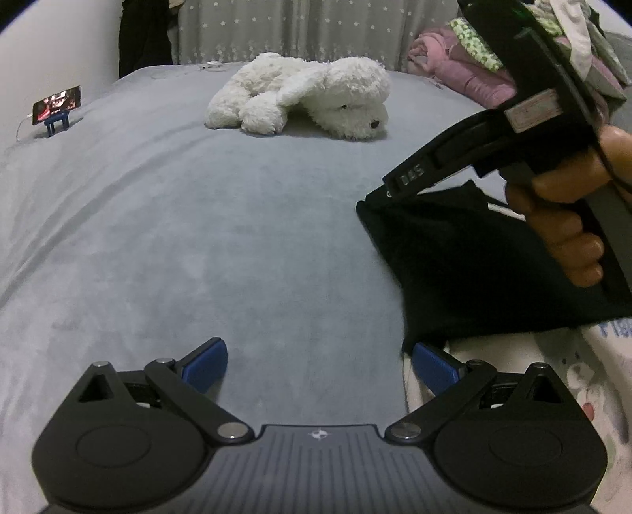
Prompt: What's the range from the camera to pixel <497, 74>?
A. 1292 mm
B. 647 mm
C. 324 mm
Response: B

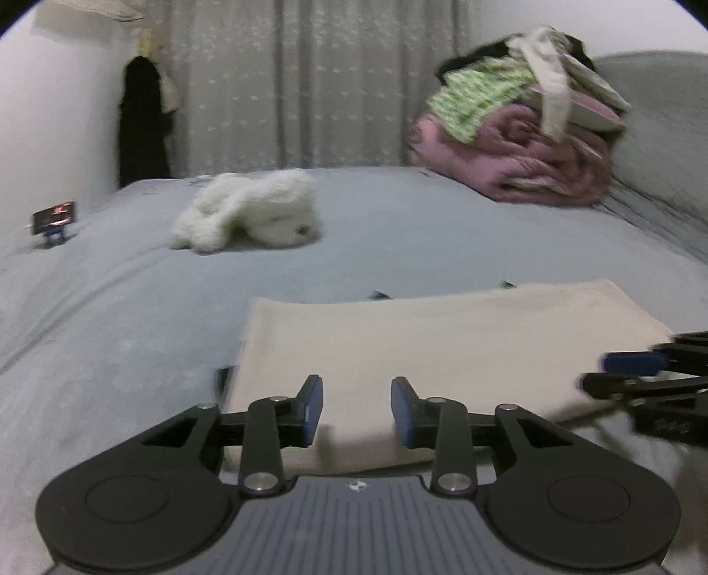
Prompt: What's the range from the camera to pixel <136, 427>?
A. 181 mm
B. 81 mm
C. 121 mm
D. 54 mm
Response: A

